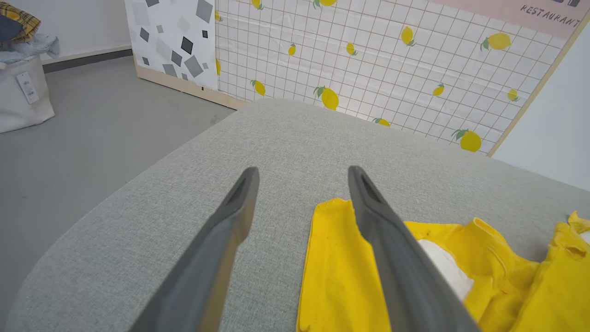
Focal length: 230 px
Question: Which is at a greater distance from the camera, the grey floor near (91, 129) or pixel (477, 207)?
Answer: the grey floor near (91, 129)

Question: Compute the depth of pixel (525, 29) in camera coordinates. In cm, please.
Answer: around 64.8 centimeters

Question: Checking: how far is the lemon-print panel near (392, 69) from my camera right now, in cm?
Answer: around 82.8 centimeters

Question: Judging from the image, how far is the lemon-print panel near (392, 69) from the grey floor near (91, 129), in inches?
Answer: around 46.5 inches

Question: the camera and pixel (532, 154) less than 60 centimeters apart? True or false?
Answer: false

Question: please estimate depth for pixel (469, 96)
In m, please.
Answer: around 0.789 meters

